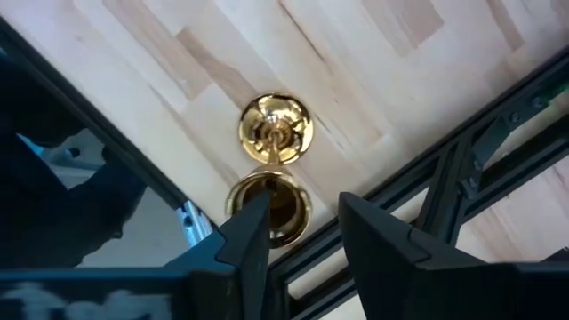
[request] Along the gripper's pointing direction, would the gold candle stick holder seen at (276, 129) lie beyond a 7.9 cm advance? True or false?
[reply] True.
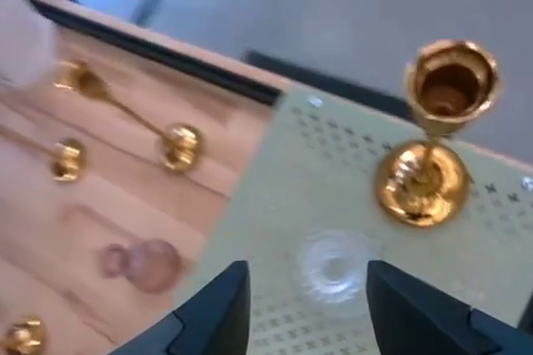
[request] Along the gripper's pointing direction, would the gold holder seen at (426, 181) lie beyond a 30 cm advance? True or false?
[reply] False.
